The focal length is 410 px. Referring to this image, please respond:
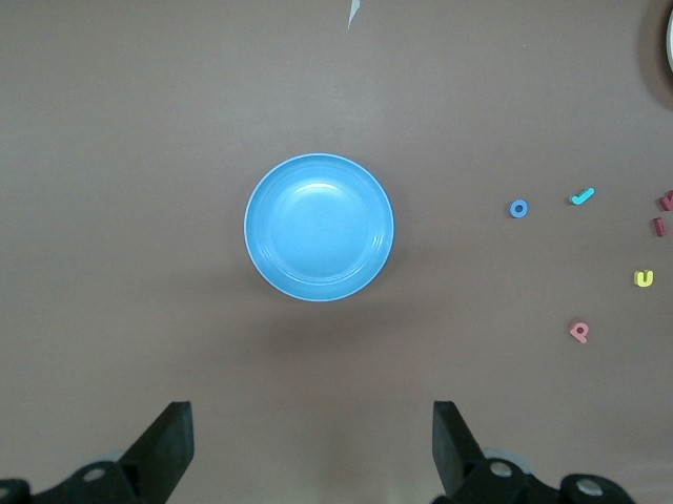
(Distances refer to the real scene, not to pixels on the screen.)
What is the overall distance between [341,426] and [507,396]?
26.1cm

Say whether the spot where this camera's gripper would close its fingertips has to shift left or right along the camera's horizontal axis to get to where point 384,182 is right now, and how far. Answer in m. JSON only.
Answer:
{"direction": "right", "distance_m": 0.071}

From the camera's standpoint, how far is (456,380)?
0.618 meters

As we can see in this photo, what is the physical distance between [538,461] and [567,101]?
1.813ft

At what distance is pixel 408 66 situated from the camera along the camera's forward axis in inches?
20.86

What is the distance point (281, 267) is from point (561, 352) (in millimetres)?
441

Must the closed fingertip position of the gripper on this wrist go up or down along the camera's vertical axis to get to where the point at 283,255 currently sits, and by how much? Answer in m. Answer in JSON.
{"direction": "up", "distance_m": 0.064}

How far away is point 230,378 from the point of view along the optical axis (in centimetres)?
59.9

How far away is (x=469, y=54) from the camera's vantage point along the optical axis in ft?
1.739

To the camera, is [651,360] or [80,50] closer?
[80,50]

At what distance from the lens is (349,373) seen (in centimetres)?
60.7

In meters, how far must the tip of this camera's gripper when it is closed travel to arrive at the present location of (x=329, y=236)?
0.406

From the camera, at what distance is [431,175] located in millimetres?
558

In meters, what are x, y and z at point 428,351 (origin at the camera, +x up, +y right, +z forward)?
(-0.141, 0.132, 0.606)

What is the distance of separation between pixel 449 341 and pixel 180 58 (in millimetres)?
535

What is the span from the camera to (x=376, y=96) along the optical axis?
1.756ft

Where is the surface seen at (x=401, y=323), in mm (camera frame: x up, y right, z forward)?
(-99, 90, 596)

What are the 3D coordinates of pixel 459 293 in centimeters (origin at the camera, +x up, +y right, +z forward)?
(-5.4, 17.3, 59.2)

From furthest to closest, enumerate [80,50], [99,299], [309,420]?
[309,420], [99,299], [80,50]

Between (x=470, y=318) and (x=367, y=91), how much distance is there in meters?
0.352

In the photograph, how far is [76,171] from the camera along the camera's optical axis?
1.753 feet

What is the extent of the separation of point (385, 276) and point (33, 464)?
60.1 cm

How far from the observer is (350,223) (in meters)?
0.558

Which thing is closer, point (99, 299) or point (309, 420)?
point (99, 299)

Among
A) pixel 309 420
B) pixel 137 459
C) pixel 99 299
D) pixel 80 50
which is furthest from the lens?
pixel 309 420

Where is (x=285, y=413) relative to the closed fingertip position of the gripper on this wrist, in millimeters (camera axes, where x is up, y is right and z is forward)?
(-175, -72, 450)

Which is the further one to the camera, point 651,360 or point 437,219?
point 651,360
